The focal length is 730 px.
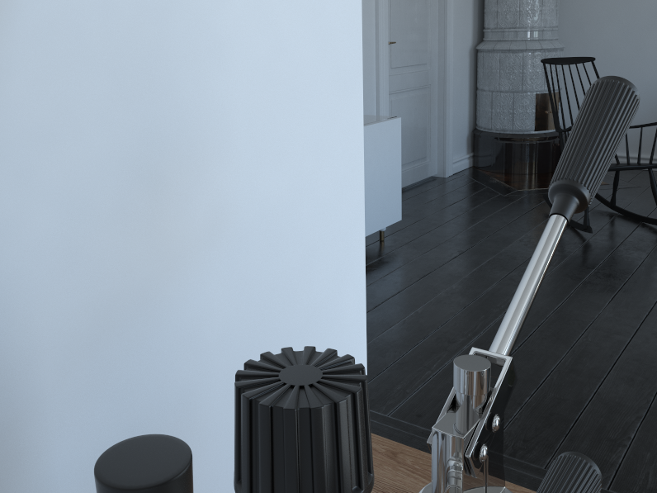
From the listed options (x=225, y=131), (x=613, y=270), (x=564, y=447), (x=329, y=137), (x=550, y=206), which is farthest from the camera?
(x=550, y=206)

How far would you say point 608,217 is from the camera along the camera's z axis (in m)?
4.71

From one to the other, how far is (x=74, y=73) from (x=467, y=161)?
608 cm

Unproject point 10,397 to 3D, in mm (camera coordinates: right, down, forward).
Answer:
(-175, 82, 407)

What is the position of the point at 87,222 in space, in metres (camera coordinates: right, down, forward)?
(-0.14, -0.01, 0.43)

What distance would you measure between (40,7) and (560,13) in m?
6.41

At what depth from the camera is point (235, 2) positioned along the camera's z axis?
0.50m

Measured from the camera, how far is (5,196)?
15.0 inches

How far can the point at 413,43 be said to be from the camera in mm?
5360

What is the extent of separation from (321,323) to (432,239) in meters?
3.73

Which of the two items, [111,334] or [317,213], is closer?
[111,334]

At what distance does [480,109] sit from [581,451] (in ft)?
14.1

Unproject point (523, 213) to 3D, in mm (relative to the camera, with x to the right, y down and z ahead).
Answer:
(1295, -222, 4852)

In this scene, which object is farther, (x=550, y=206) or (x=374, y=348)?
(x=550, y=206)

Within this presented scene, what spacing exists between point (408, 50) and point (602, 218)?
71.9 inches

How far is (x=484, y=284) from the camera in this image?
3617mm

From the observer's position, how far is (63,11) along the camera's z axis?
39cm

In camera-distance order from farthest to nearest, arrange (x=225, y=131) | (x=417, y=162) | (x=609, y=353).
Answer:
(x=417, y=162), (x=609, y=353), (x=225, y=131)

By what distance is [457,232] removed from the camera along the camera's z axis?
14.7 ft

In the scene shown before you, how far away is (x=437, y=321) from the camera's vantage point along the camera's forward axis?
3.20 m

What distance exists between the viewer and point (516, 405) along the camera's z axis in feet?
8.30

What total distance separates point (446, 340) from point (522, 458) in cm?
82
